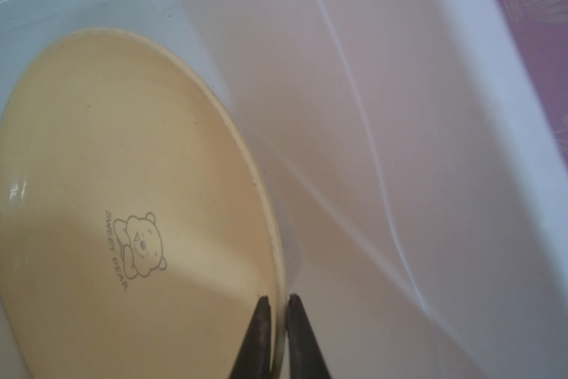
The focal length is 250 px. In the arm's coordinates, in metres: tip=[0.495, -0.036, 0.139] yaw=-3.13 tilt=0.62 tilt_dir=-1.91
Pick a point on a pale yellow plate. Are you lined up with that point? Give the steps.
Pale yellow plate: at (136, 242)
Going straight down, the gripper lands at: (242, 248)
Gap right in the image: about -0.065 m
Gap up in the image: about 0.018 m
Image right, in the arm's axes = (cos(yaw), sin(yaw)) = (cos(-3.13), sin(-3.13)) = (-1.000, -0.012)
Image up, in the arm's axes = (-sin(yaw), cos(yaw)) = (0.012, -1.000)
Move = gap right * image right + gap up * image up = -0.065 * (-1.000, -0.012) + 0.018 * (0.012, -1.000) = (0.065, -0.017) m
New position = tip + move = (0.495, -0.036) + (0.065, -0.017) = (0.560, -0.053) m
Length of the move = sqrt(0.065^2 + (-0.017)^2) = 0.067 m
Lined up (within 0.02 m)? 0.067 >= 0.02, so no
